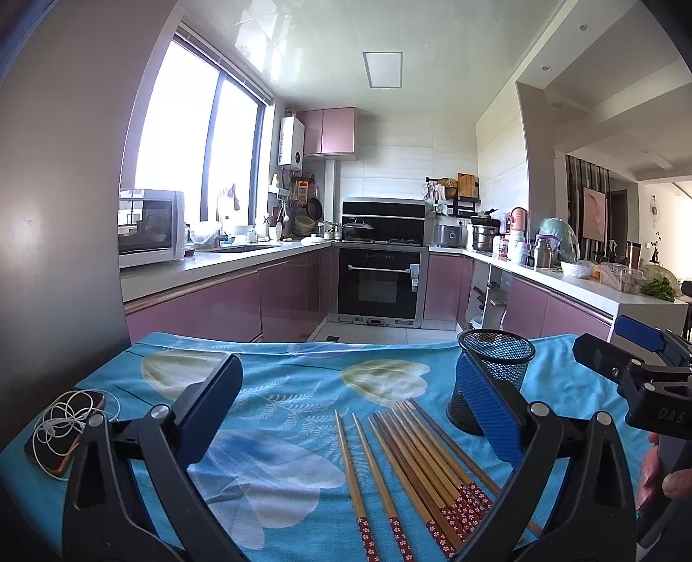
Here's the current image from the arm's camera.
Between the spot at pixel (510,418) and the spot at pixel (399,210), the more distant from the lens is the spot at pixel (399,210).
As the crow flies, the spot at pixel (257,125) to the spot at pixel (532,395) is 277.3 centimetres.
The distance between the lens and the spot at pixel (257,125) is 217.5 centimetres.
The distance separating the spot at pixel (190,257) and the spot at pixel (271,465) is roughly 102.2 centimetres.
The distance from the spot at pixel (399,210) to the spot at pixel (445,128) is 118.6 centimetres.
